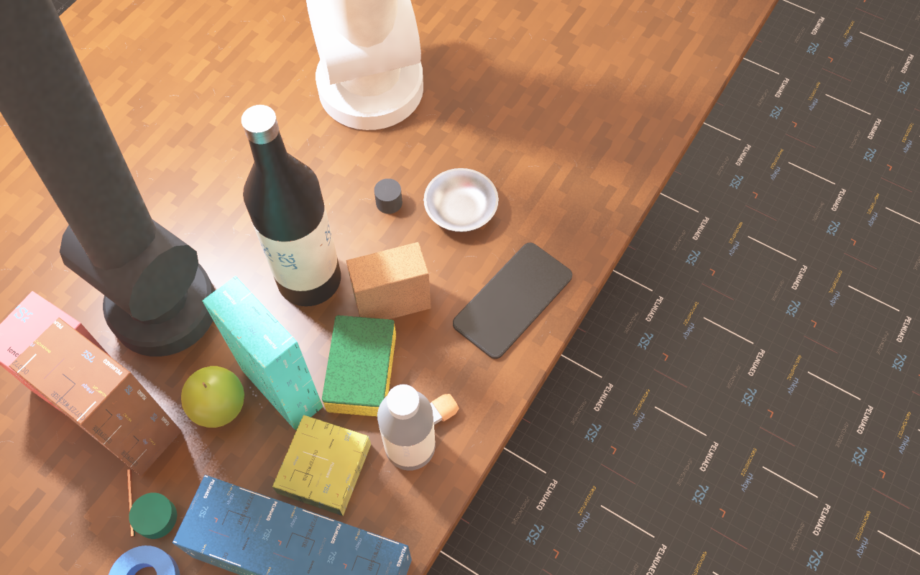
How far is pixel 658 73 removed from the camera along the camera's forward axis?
47.24 inches

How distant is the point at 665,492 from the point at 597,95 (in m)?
0.746

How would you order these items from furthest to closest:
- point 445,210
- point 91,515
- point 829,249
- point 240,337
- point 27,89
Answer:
1. point 829,249
2. point 445,210
3. point 91,515
4. point 240,337
5. point 27,89

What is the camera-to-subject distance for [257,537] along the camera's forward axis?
848 mm

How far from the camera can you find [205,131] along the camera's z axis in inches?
45.47

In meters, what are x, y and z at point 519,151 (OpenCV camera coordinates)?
(0.075, -0.173, 1.142)

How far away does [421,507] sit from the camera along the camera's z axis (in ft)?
3.071

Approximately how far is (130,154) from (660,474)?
1022 millimetres

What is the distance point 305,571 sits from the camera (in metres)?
0.834

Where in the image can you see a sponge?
(359, 365)

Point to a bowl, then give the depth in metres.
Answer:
[461, 200], 1.104 metres

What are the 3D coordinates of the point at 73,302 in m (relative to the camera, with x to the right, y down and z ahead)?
(-0.449, 0.018, 1.043)

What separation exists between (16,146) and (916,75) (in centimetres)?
182.0

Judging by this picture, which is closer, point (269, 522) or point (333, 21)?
point (269, 522)

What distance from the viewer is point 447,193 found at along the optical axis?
1.107m

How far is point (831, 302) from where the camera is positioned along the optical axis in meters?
1.740

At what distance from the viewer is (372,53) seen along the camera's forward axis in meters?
1.056

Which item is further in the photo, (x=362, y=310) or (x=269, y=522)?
(x=362, y=310)

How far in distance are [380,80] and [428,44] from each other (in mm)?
139
